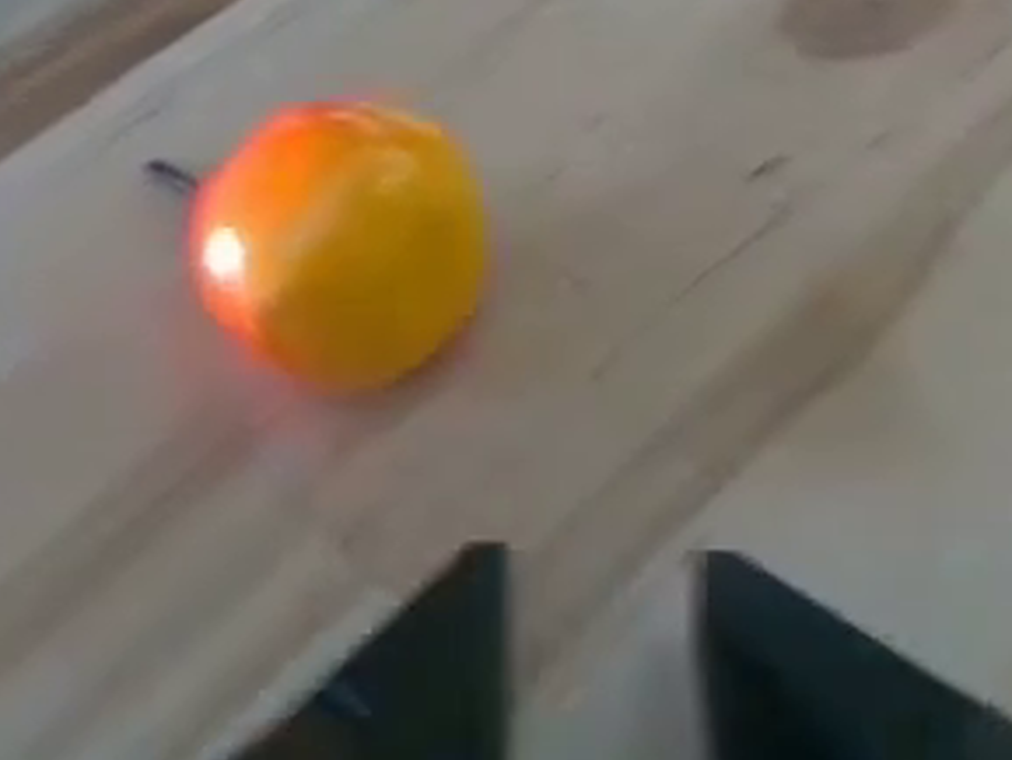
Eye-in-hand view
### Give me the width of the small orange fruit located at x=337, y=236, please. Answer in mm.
My estimate is 33 mm.

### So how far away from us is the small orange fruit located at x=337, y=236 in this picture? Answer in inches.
About 4.8 in.

